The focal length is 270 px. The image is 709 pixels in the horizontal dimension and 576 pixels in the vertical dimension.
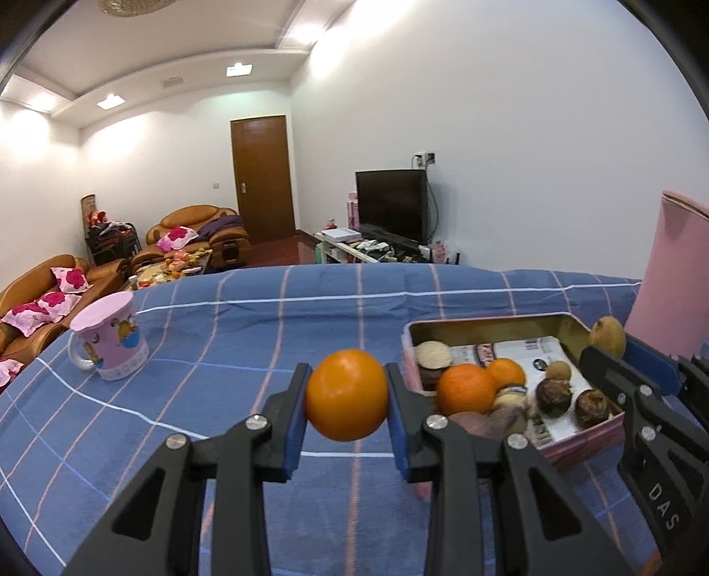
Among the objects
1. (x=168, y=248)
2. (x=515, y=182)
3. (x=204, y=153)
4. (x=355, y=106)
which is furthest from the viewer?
(x=204, y=153)

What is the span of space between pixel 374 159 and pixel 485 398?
2193 mm

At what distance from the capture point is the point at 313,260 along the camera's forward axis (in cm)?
322.0

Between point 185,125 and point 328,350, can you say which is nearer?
point 328,350

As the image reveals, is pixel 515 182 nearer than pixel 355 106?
Yes

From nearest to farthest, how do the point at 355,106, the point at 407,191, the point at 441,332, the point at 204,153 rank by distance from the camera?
the point at 441,332, the point at 407,191, the point at 355,106, the point at 204,153

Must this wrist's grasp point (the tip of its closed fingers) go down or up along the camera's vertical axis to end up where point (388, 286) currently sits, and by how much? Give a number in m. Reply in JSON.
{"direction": "up", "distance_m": 0.054}

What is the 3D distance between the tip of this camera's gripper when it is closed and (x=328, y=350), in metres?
0.15

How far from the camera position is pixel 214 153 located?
10.766 ft

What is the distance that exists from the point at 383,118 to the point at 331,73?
1.22 meters

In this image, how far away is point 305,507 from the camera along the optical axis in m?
0.13

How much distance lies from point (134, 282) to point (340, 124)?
7.553 feet

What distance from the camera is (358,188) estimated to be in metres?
1.99

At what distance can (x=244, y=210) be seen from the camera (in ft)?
12.60

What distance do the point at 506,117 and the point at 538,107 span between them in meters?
0.19

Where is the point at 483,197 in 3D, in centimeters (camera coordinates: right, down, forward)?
(69.9, -53.7, 118.4)

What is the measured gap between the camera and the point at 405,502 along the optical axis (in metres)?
0.13

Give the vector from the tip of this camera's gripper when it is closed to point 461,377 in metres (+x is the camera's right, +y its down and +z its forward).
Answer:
(0.086, 0.021, 0.054)

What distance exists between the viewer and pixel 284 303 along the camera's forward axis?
30.8cm

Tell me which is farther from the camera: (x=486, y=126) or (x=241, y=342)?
(x=486, y=126)

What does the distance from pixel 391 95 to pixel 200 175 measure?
10.175ft

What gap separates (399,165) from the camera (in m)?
1.72

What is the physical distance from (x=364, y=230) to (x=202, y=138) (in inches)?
124.51

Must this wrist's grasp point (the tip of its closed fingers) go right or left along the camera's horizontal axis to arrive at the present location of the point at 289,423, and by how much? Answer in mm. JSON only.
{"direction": "left", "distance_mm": 18}

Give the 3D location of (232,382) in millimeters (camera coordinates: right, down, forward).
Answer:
(-112, 78, 243)

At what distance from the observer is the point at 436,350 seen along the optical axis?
0.22 meters

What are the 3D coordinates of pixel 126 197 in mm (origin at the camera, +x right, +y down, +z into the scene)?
(-3297, -1583, 2827)
